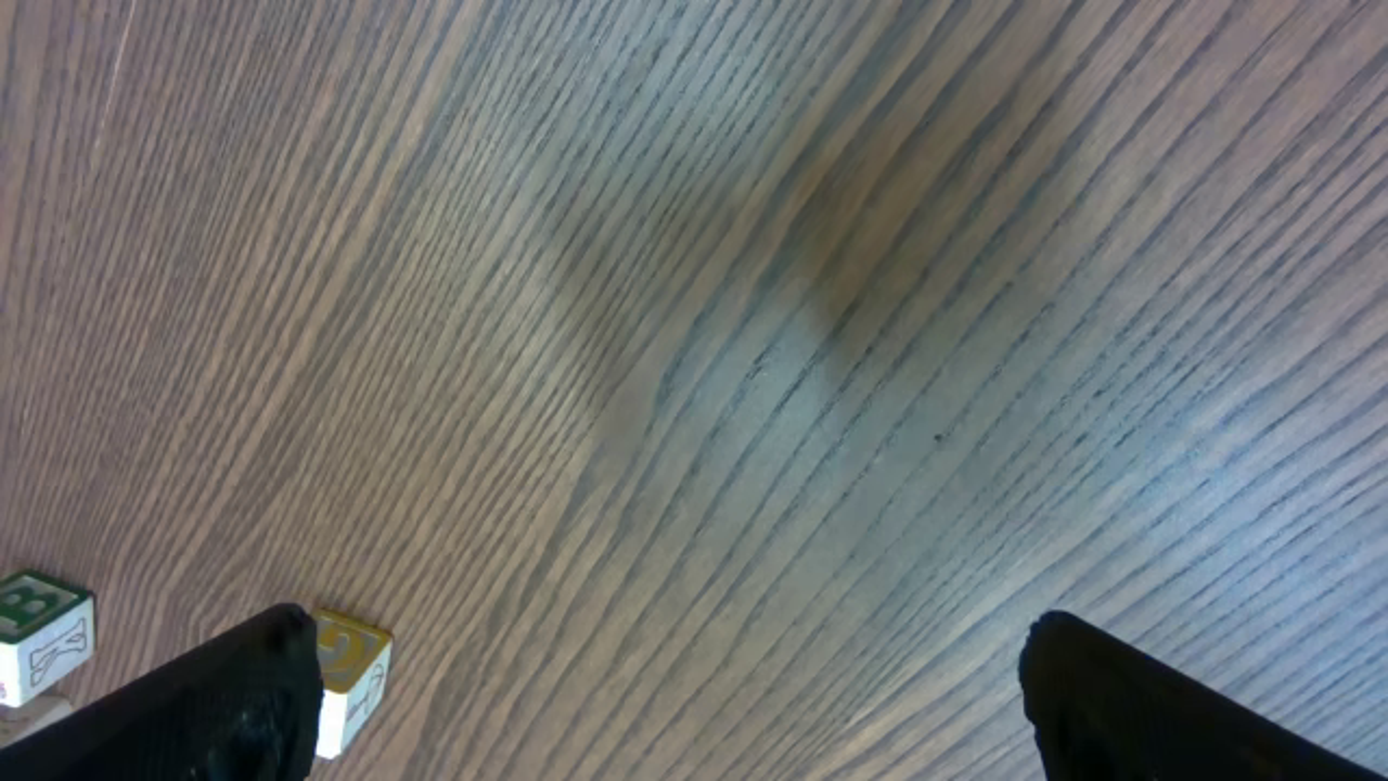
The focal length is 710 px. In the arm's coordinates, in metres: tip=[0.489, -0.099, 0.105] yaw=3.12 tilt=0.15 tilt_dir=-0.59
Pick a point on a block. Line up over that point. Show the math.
Block: pixel (46, 606)
Where the gripper would land: (741, 381)
Offset right in the picture ≈ -0.254 m
Offset up in the picture ≈ -0.099 m
Picture right, in the arm's axes = (cos(yaw), sin(yaw)) = (cos(3.12), sin(3.12)) = (-1.000, 0.022)
Picture up, in the arm's axes = (-sin(yaw), cos(yaw)) = (-0.022, -1.000)
Move = offset right × picture right + offset up × picture up = -0.254 × (-1.000, 0.022) + (-0.099) × (-0.022, -1.000) = (0.256, 0.093) m
Goal = tip + move = (0.489, -0.099) + (0.256, 0.093) = (0.745, -0.006) m
Distance to move = √(0.256² + 0.093²) = 0.272 m
Lined up already (within 0.02 m)? 0.272 ≥ 0.02, so no
